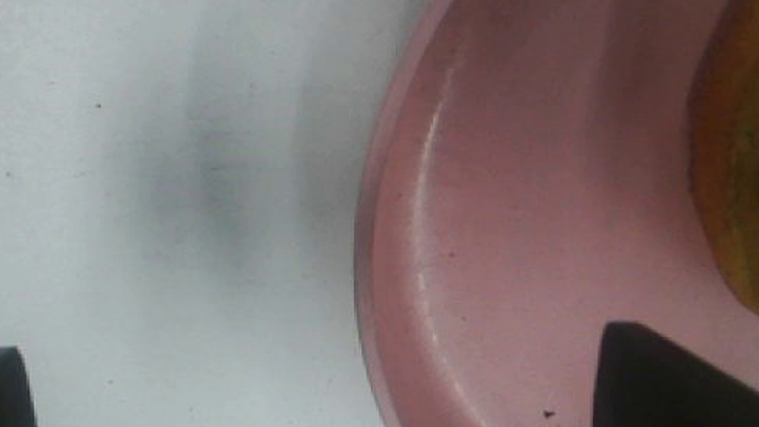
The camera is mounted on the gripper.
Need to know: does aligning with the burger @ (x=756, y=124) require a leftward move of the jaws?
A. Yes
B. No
B
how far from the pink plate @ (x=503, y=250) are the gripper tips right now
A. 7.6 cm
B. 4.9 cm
A
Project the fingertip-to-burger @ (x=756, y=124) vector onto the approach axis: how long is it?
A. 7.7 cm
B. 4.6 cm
B
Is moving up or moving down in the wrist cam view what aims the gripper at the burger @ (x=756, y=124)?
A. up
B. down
A
